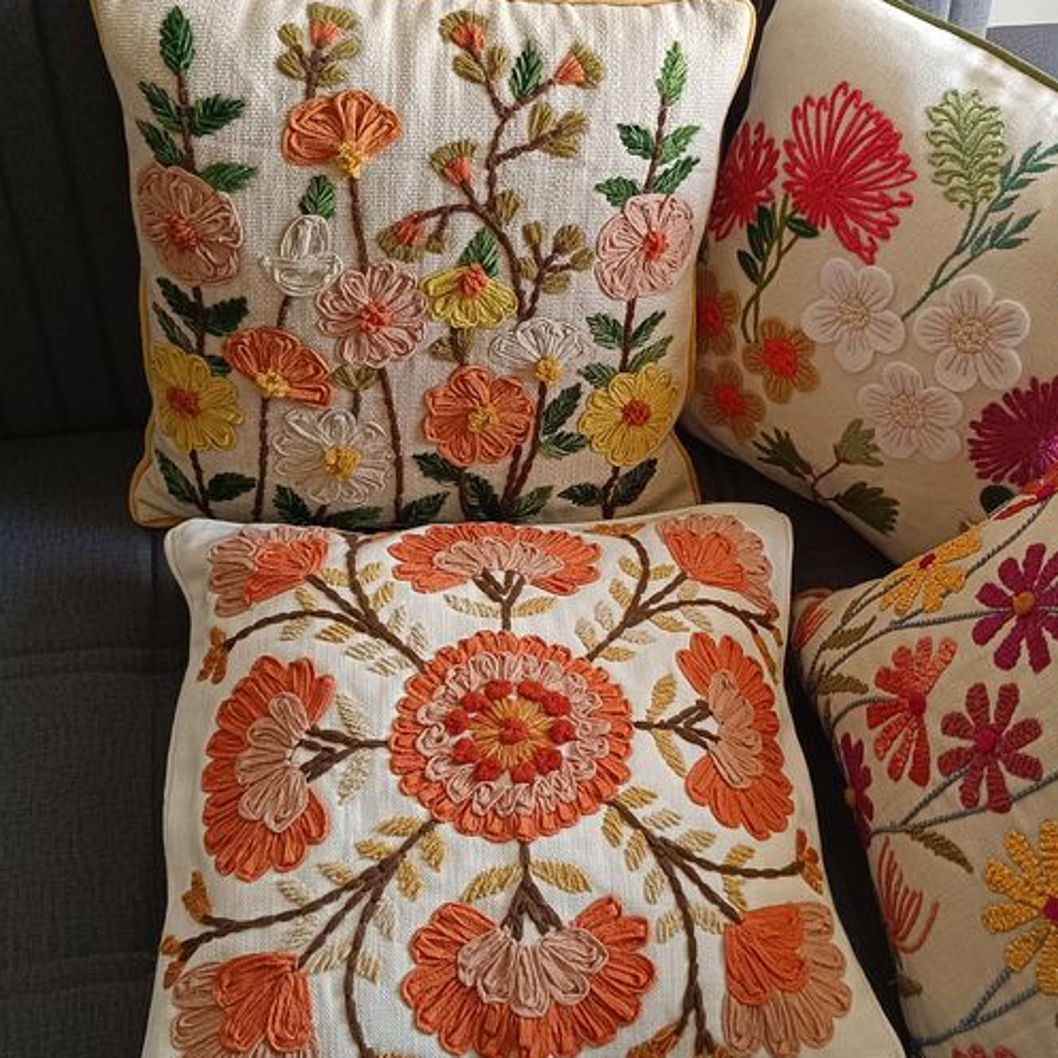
The camera depth at the pillow with green piping @ [948, 260] is 1.34 meters.
The vector from the cream embroidered pillow @ [486, 846] to the pillow with green piping @ [948, 260] has a length of 0.45 meters.
